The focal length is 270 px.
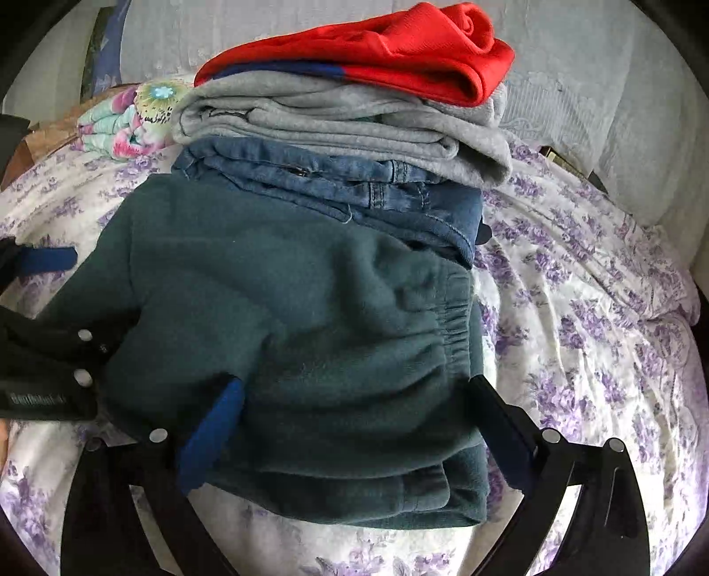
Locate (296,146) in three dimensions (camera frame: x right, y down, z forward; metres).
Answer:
(-0.040, -0.103, 0.158)

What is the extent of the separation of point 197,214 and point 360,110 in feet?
0.389

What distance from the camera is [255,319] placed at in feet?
0.390

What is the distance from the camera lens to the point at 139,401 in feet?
0.278

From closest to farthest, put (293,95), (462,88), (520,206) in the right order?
1. (462,88)
2. (293,95)
3. (520,206)

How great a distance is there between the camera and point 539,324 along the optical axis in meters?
0.189

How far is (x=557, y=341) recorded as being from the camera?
0.584 feet

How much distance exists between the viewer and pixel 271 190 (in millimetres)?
173

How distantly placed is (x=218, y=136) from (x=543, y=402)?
290 millimetres

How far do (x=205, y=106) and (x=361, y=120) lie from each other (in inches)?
5.25

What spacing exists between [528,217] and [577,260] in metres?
0.098

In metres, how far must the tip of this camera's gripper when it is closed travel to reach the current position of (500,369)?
0.094

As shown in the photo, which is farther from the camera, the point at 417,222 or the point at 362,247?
the point at 417,222

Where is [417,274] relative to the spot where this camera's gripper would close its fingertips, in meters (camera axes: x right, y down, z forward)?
(0.029, -0.050, 0.003)

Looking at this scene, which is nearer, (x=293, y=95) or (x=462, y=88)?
(x=462, y=88)

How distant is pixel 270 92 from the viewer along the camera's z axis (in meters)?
0.133

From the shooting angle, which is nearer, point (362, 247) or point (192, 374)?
point (192, 374)

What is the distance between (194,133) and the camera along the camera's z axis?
161 millimetres

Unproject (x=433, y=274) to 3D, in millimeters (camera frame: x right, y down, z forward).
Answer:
(38, -14, 132)

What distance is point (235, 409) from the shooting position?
0.091 m

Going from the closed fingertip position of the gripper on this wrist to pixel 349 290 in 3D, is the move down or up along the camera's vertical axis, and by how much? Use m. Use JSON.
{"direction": "up", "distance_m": 0.042}

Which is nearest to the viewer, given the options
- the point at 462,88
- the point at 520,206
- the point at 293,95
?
the point at 462,88

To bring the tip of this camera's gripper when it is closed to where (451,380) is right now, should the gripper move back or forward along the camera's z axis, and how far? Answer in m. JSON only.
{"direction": "back", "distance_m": 0.024}

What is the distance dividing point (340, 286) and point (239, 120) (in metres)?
0.150

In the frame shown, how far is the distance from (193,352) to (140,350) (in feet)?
0.099

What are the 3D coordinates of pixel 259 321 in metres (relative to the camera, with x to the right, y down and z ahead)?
(-0.044, 0.009, 0.119)

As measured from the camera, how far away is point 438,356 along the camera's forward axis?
10.9 cm
